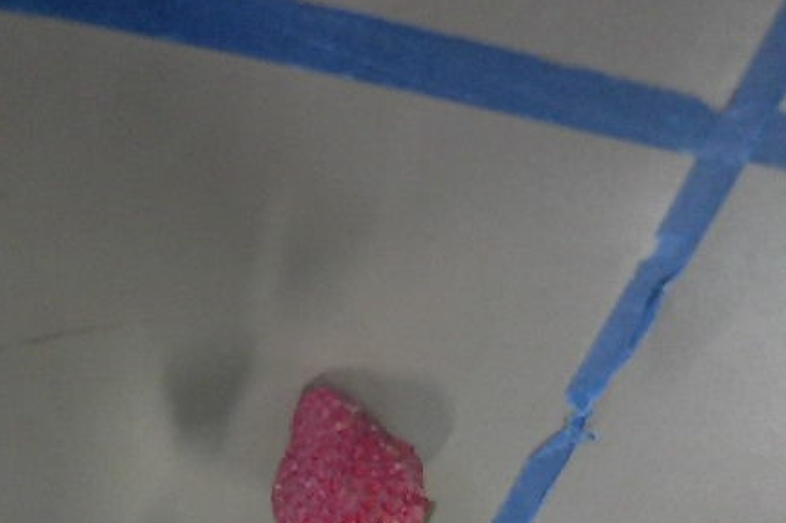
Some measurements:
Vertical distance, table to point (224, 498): 0.0 centimetres
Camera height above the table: 12.7 centimetres
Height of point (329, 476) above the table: 1.9 centimetres
